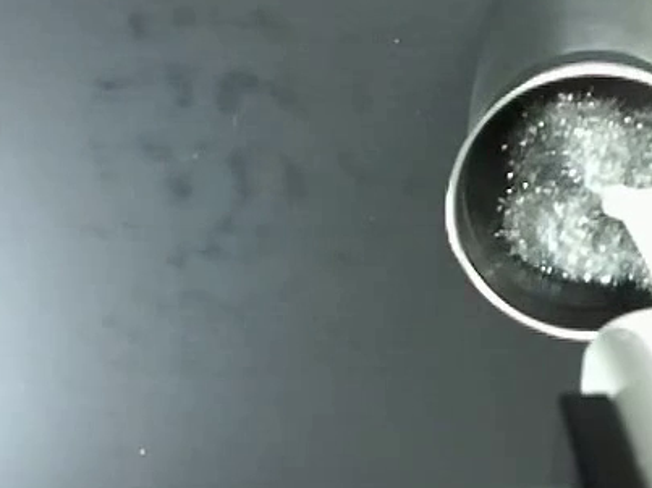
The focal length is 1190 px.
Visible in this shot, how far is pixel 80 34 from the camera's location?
0.611 metres

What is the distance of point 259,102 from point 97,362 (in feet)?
0.599

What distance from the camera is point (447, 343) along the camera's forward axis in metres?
0.627

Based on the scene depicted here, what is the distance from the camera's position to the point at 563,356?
61.6cm

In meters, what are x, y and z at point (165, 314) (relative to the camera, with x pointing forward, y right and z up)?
(0.657, -0.086, -0.039)

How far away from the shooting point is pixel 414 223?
1.993 feet

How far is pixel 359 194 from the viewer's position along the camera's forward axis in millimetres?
608

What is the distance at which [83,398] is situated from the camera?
0.687 metres

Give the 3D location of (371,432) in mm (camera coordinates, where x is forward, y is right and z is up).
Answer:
(656, 26, -105)

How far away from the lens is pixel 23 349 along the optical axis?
0.684m

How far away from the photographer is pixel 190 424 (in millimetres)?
679

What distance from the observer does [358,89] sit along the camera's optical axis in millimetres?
590

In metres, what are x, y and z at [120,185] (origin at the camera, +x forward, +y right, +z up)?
(0.635, -0.105, 0.030)
